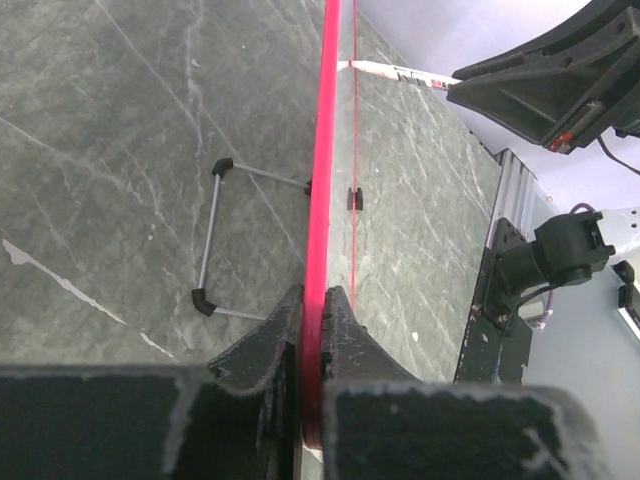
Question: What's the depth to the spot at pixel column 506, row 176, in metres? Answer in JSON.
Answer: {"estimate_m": 0.764}

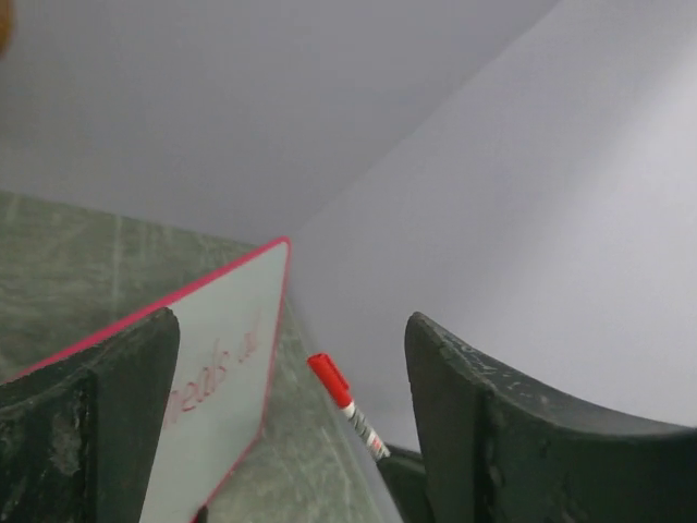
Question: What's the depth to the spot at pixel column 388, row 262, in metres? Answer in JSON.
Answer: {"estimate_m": 0.889}

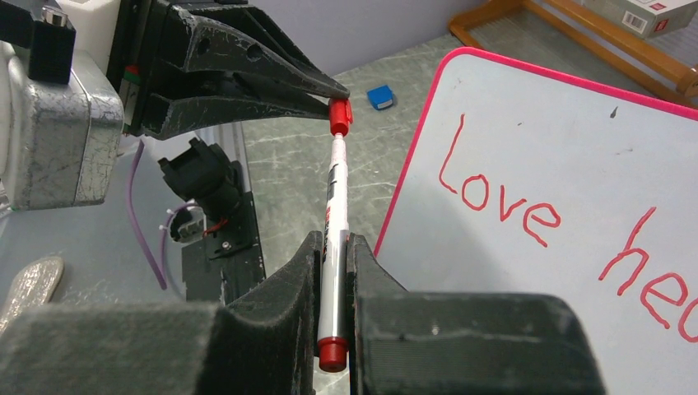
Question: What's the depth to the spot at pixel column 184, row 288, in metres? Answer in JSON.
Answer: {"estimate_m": 0.525}

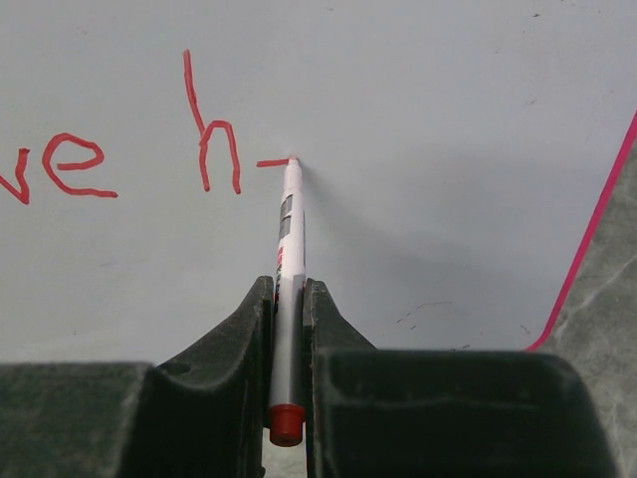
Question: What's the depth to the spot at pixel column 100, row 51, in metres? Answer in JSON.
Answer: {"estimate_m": 0.165}

